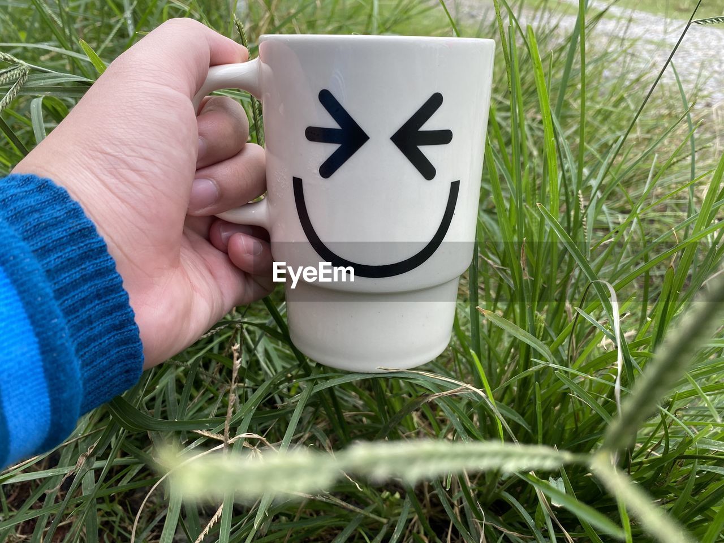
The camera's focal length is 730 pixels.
**Please report the distance between the lens and the mug base.
Options: 4.2 cm | 14.3 cm | 26.5 cm | 7.8 cm**
26.5 cm

**Report the depth value at the white ceramic mug.
Options: 24.4 cm | 13.9 cm**
24.4 cm

**Could you tell me how far apart the white ceramic mug @ [369, 185] and the mug handle @ [253, 86] really are?
Options: 19.0 cm | 9.1 cm | 6.3 cm | 13.1 cm**
6.3 cm

**Work out how far the mug handle is from the camera's viewpoint.
Options: 26.8 cm | 15.1 cm**
26.8 cm

**In this picture, how far from the camera is pixel [346, 220]?
Options: 24.9 cm | 47.5 cm | 90.7 cm**
24.9 cm

